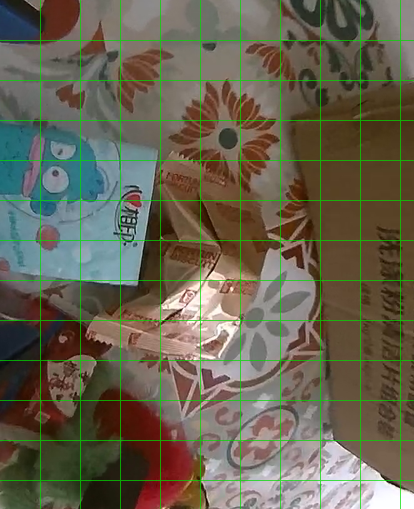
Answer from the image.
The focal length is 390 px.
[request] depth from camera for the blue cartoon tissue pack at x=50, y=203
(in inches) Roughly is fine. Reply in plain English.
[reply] From the lens, the blue cartoon tissue pack at x=50, y=203 is about 5 inches away.
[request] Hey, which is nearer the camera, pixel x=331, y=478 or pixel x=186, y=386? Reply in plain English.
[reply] Between pixel x=331, y=478 and pixel x=186, y=386, the one more in the foreground is pixel x=186, y=386.
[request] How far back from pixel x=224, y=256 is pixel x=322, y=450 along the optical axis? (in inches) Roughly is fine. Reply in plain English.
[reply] Taking pixel x=224, y=256 as the reference, pixel x=322, y=450 is farther away by 5 inches.
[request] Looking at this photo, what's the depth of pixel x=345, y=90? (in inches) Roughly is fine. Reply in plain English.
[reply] Pixel x=345, y=90 lies at roughly 8 inches from the camera.
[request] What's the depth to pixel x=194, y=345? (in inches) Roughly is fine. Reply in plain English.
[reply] Pixel x=194, y=345 has a depth from the camera of 7 inches.
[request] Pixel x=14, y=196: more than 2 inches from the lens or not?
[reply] yep
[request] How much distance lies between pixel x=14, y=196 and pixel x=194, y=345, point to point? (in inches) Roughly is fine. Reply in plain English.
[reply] The segment joining pixel x=14, y=196 and pixel x=194, y=345 has a length of 4 inches.
